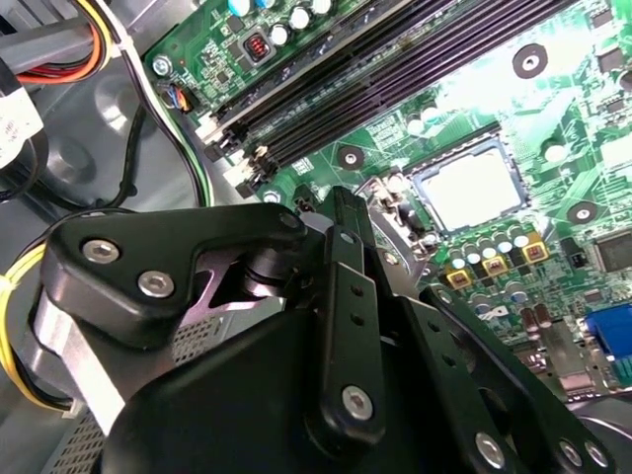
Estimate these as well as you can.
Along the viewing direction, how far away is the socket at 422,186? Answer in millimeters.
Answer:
Approximately 169mm.
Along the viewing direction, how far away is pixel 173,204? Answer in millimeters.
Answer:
Approximately 212mm.
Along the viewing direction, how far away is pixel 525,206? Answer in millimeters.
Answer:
Approximately 169mm.
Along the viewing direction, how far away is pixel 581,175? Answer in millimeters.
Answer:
Approximately 162mm.
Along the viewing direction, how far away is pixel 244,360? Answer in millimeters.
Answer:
Approximately 70mm.
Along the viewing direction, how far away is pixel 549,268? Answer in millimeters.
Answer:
Approximately 193mm.
